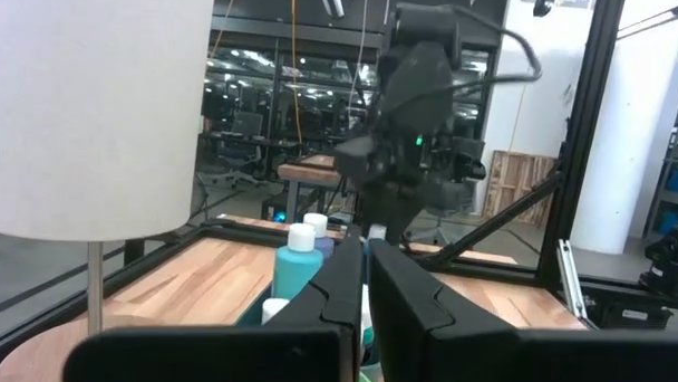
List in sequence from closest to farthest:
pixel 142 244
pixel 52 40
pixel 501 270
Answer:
1. pixel 52 40
2. pixel 142 244
3. pixel 501 270

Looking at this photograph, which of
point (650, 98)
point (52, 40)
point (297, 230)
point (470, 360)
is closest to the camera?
point (470, 360)

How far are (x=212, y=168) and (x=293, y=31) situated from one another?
1668 millimetres

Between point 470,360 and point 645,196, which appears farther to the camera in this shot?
point 645,196

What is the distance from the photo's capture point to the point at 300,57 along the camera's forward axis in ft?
11.990

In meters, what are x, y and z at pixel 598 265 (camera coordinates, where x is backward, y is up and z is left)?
(-2.954, -0.613, -2.142)

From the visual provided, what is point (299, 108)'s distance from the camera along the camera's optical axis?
3728mm

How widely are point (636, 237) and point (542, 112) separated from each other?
1.544 metres

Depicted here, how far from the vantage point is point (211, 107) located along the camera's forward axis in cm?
383.1

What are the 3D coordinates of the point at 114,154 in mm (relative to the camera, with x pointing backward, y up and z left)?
(-254, 26, 159)

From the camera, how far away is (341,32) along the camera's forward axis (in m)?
3.575

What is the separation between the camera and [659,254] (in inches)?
28.71

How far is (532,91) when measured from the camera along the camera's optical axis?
12.222 feet

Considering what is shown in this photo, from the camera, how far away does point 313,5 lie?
3566mm

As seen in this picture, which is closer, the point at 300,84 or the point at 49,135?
the point at 49,135

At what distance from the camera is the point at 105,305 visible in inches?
19.11

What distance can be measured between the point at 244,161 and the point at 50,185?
12.160ft

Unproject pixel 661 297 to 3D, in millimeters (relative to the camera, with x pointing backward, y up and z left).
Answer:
(-720, -215, -650)

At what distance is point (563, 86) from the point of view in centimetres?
367.0

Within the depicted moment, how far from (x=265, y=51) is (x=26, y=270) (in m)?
2.693

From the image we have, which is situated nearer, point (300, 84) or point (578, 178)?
point (578, 178)

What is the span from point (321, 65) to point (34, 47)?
11.865 feet

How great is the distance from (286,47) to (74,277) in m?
2.694
